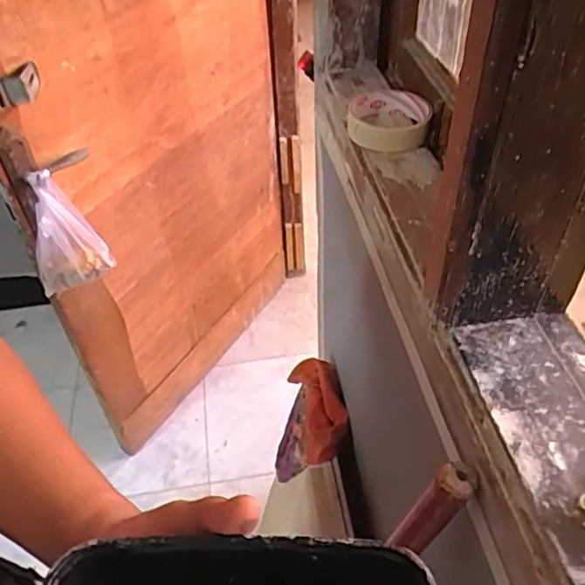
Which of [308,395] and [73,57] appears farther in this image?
[73,57]

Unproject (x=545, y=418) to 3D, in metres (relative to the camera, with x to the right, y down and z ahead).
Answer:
(0.152, 0.076, 0.347)

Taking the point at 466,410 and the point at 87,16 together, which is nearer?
the point at 466,410

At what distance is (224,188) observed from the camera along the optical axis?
1541 mm

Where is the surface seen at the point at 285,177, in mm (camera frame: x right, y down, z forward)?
(-20, -353, 1774)

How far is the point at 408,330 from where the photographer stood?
0.465 meters

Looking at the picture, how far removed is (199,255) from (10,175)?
64.3 centimetres

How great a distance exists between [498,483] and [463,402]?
0.057 metres

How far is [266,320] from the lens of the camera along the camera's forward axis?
6.364 ft

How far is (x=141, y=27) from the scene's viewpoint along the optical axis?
1.070 meters

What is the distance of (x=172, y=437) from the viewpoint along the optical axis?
1.642 m

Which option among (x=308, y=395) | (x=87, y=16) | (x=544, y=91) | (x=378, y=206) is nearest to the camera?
(x=544, y=91)

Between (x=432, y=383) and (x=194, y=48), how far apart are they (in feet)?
3.552

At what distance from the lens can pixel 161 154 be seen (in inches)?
49.35

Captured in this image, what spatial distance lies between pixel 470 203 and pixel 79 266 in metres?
0.880

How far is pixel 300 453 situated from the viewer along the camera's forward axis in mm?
897

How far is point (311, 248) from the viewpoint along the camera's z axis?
2.117m

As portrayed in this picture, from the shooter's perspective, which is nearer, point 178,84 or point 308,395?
point 308,395

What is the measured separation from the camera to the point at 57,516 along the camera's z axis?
34.3cm

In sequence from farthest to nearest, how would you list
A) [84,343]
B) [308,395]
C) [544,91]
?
1. [84,343]
2. [308,395]
3. [544,91]

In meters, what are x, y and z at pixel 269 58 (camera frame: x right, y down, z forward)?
(-0.060, -0.609, 1.501)

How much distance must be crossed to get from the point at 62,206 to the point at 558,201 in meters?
0.879

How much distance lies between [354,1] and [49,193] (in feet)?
1.953
